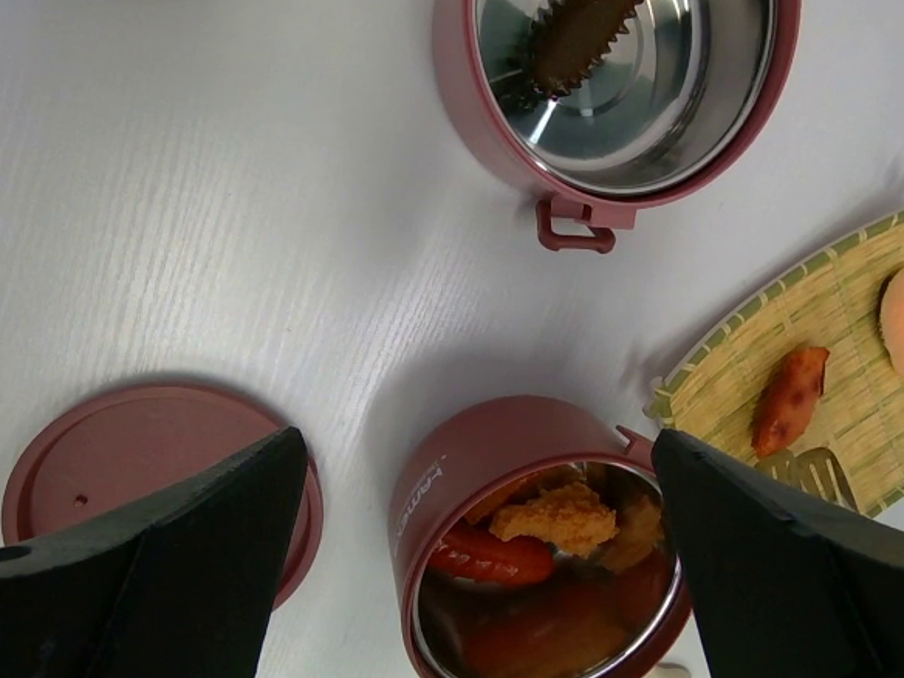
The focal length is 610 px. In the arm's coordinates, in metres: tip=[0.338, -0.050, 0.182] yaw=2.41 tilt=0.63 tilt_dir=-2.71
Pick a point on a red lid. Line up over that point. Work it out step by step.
Red lid: pixel (126, 445)
Where the gripper would land: (394, 309)
Gap right in the picture: about -0.131 m
Gap up in the picture: about -0.059 m
Picture right, in the arm's axes = (cos(yaw), sin(yaw)) = (cos(2.41), sin(2.41)) = (-0.744, 0.668)
Picture up, in the arm's axes = (-sin(yaw), cos(yaw)) = (-0.668, -0.744)
Move = gap right * picture right + gap up * picture up = -0.131 * (-0.744, 0.668) + (-0.059) * (-0.668, -0.744) = (0.137, -0.044) m
Goal = tip + move = (0.338, -0.050) + (0.137, -0.044) = (0.475, -0.094) m
Distance to move = sqrt(0.137^2 + (-0.044)^2) = 0.144 m
Lined up before the move (within 0.02 m)? 0.144 >= 0.02, so no
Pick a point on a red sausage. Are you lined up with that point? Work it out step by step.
Red sausage: pixel (469, 553)
Where the gripper would land: (394, 309)
Gap right in the picture: about 0.033 m
Gap up in the picture: about -0.129 m
Picture right, in the arm's axes = (cos(yaw), sin(yaw)) = (cos(2.41), sin(2.41)) = (-0.744, 0.668)
Picture up, in the arm's axes = (-sin(yaw), cos(yaw)) = (-0.668, -0.744)
Move = gap right * picture right + gap up * picture up = 0.033 * (-0.744, 0.668) + (-0.129) * (-0.668, -0.744) = (0.062, 0.118) m
Goal = tip + move = (0.338, -0.050) + (0.062, 0.118) = (0.400, 0.068) m
Distance to move = sqrt(0.062^2 + 0.118^2) = 0.133 m
Lined up (within 0.02 m)? 0.133 >= 0.02, so no
